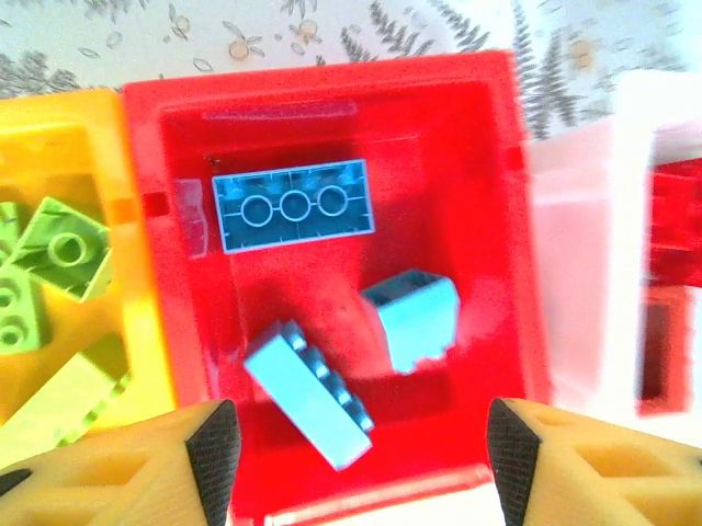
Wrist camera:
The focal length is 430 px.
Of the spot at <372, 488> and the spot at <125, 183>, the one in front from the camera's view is the spot at <125, 183>.
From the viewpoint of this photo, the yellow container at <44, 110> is 4.6 in away.
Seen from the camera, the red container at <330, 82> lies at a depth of 5.0 in.
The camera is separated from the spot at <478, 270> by 6.4 in.
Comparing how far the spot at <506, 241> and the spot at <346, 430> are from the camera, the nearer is the spot at <506, 241>.
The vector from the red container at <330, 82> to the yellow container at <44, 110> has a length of 3.2 in.
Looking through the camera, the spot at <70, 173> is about 6.9 in away.
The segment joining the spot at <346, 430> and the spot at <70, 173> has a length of 6.2 in.
